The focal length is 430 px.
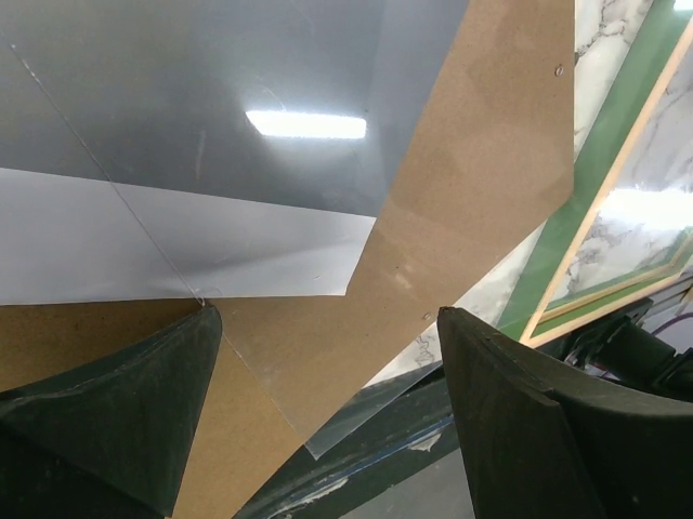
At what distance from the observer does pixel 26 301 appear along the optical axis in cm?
11.2

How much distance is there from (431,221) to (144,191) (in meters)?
0.120

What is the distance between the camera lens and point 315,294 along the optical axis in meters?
0.174

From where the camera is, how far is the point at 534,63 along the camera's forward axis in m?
0.174

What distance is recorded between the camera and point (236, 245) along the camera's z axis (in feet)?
0.460

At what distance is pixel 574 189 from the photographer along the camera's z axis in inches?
9.82

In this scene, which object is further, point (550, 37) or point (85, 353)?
point (550, 37)

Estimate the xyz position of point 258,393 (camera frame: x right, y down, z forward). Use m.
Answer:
(-0.040, 0.056, 0.186)

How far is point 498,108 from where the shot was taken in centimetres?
17.7

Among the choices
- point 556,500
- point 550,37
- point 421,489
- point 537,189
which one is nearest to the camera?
point 556,500

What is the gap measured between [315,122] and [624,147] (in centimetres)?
18.7

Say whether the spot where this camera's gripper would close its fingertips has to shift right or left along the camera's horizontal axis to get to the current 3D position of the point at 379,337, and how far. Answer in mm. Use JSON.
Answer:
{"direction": "right", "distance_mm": 22}

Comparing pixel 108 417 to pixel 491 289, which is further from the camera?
pixel 491 289

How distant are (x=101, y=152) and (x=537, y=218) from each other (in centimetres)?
22.0

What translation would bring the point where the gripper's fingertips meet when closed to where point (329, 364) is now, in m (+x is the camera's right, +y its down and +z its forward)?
(-0.003, 0.030, 0.056)

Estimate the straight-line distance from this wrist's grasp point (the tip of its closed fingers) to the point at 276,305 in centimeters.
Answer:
2.7

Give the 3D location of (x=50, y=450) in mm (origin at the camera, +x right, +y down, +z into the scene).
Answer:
(-45, 28, 63)

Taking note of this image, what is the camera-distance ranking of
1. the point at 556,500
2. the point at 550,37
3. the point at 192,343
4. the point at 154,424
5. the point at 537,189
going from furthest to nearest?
the point at 537,189 → the point at 550,37 → the point at 192,343 → the point at 154,424 → the point at 556,500

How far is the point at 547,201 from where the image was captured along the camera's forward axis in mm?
239

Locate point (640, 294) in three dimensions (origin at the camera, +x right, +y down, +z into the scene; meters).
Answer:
(0.299, 0.031, 0.431)

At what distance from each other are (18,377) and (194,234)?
2.56 inches

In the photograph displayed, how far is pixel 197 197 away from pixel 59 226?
36 millimetres

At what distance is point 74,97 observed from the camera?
9.5cm

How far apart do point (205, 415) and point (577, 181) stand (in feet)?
0.770

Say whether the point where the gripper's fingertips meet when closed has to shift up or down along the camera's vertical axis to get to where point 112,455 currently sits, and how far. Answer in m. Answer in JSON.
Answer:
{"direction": "down", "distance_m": 0.018}

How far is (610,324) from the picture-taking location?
1.555ft

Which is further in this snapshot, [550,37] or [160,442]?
[550,37]
